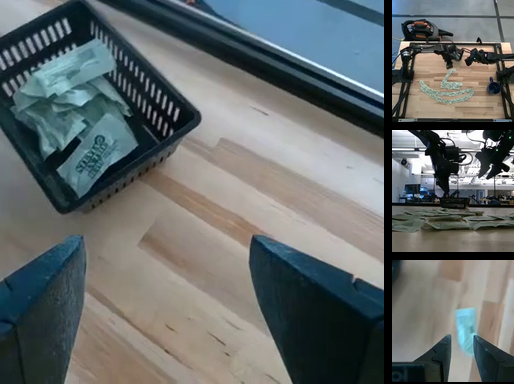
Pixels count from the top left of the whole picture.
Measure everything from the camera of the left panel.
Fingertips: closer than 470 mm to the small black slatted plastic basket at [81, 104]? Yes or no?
yes
